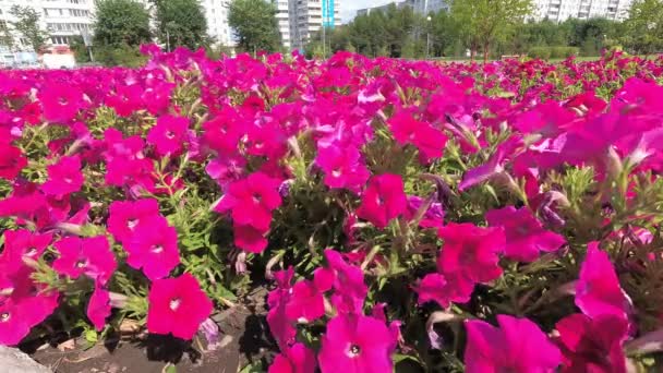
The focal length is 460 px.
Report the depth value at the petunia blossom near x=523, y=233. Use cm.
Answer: It's about 42.7 centimetres away.
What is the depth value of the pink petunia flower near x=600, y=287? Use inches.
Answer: About 16.4 inches from the camera.
